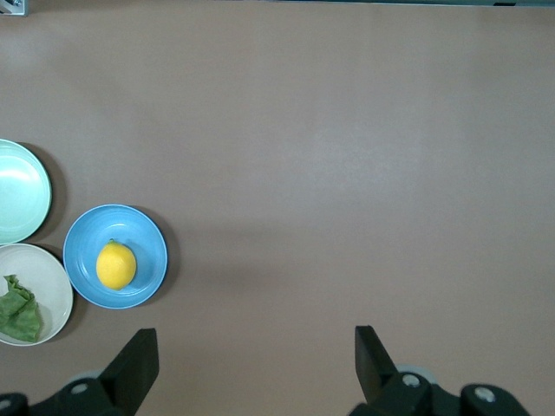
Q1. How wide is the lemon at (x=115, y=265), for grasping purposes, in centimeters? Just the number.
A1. 6.8

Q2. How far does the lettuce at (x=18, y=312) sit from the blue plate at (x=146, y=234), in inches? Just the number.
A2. 11.6

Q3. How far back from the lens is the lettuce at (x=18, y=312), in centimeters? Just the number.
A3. 64.1

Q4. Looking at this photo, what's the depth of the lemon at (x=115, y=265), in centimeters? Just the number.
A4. 58.8

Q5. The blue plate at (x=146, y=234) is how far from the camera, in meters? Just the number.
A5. 0.635

